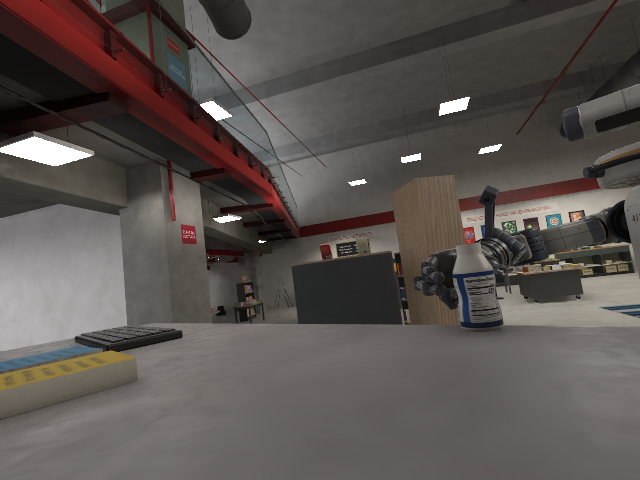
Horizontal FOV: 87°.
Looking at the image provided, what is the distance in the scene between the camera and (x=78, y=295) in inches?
212.22

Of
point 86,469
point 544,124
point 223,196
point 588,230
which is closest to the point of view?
point 86,469

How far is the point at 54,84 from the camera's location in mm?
2572

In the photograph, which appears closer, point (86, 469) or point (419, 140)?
point (86, 469)

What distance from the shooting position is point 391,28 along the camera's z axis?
724.9cm

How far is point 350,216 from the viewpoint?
1385.4cm

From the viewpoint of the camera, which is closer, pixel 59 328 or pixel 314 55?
pixel 59 328

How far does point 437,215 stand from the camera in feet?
12.84

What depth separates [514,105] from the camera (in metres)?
10.84

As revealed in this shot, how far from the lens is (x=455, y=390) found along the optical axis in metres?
0.23

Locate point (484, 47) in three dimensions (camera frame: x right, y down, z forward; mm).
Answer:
(4060, -4751, 8337)

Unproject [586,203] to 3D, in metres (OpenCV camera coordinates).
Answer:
(9.069, -1.242, 11.496)

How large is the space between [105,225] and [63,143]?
2.74 metres

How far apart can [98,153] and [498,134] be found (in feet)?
42.02

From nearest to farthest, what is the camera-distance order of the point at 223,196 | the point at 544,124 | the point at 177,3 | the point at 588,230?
the point at 588,230, the point at 177,3, the point at 223,196, the point at 544,124

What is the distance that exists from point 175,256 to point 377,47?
6599mm

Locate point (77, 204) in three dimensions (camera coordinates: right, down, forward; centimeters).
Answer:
(-285.9, -41.9, 398.3)

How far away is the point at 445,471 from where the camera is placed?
0.14 metres

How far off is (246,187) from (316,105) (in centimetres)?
532.6

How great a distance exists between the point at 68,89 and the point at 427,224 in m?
3.58

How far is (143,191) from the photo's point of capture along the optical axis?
14.239 feet

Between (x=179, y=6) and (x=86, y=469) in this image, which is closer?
(x=86, y=469)

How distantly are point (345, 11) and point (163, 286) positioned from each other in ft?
20.05
